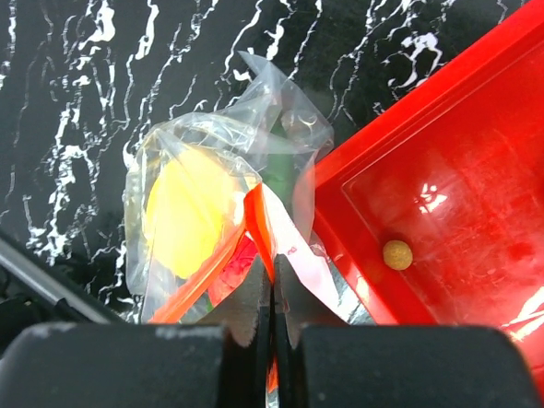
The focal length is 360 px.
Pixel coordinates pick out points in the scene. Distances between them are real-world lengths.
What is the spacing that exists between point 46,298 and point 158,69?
325 millimetres

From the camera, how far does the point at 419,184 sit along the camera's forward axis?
0.928 feet

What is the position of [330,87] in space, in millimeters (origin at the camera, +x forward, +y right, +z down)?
(300, 48, -96)

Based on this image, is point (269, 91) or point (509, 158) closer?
point (509, 158)

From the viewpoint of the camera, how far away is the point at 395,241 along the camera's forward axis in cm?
28.6

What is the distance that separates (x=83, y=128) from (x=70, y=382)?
0.423 m

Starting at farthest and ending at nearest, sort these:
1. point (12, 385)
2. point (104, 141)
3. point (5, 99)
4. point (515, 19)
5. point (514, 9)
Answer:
point (5, 99)
point (104, 141)
point (514, 9)
point (515, 19)
point (12, 385)

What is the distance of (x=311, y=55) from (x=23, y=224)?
1.332ft

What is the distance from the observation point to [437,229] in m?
0.284

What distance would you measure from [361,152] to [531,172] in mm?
136

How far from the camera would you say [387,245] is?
0.285m

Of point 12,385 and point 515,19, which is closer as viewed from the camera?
point 12,385

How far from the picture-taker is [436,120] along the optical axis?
10.66 inches

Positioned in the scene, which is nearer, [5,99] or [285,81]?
[285,81]

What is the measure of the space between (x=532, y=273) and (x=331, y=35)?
24.2 centimetres

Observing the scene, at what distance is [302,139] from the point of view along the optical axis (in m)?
0.304

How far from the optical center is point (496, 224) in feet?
0.883

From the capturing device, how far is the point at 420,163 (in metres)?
0.280

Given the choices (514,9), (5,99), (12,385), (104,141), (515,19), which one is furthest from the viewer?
(5,99)

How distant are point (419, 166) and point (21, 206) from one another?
46.1 centimetres

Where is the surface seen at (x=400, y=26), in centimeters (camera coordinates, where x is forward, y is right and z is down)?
(27.5, 9.8, -13.6)

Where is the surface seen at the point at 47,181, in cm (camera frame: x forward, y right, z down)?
(42.7, -26.5, -2.6)

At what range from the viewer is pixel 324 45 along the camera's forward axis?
0.297m
